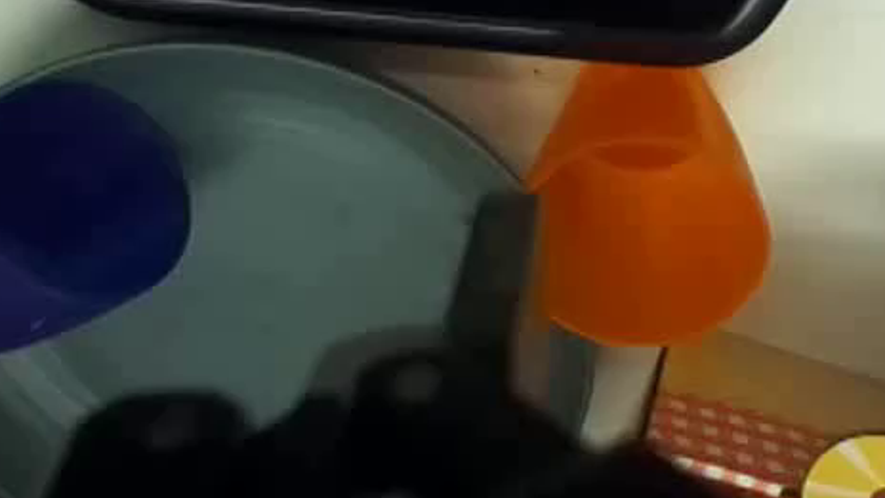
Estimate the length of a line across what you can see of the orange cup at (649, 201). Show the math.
Physical size ≈ 9.0 cm
Edge pixels: (649, 69), (649, 346)
Apparent size = 346 − 69 = 277 px
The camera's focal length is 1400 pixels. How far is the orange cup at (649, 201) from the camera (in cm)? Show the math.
Distance = focal length × physical size ÷ apparent size = 1400 × 9.0 ÷ 277 = 45.5 cm
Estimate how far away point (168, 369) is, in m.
0.549
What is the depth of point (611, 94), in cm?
46.2
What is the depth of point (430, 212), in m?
0.508
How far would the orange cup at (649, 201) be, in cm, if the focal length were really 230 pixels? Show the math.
Distance = focal length × physical size ÷ apparent size = 230 × 9.0 ÷ 277 = 7.5 cm
